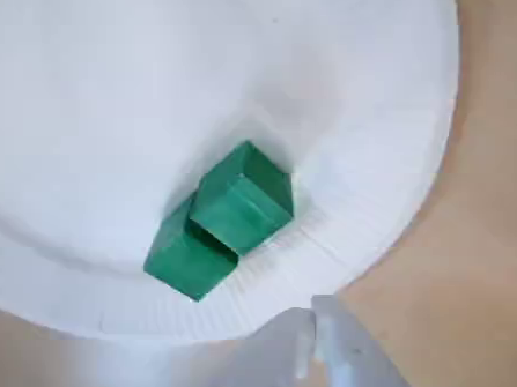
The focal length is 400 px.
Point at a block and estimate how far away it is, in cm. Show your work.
Location: (187, 258)
Opposite edges: (164, 281), (277, 168)
Size in pixels = sqrt((277 - 164)^2 + (281 - 168)^2) = 160 px
True size: about 5.7 cm
Depth = focal length * true size / size in pixels = 400 * 5.7 / 160 = 14.2 cm
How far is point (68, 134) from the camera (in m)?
0.146
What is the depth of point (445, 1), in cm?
11.3
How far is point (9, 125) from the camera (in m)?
0.145
